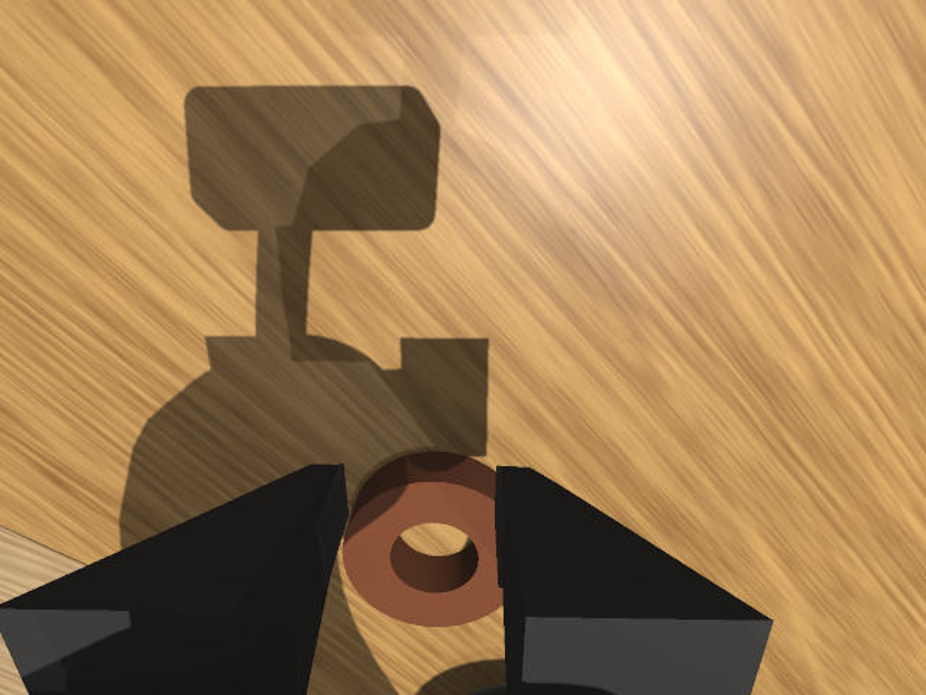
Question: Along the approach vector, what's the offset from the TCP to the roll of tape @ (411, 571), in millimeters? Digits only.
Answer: 67

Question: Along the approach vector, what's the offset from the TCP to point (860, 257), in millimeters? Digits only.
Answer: 82

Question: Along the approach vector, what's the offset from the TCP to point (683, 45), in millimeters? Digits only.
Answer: 83

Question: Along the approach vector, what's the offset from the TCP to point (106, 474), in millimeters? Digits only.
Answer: 80

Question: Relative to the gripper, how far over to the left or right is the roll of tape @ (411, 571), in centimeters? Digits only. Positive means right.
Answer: -1.2

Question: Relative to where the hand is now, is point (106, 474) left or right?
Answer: left

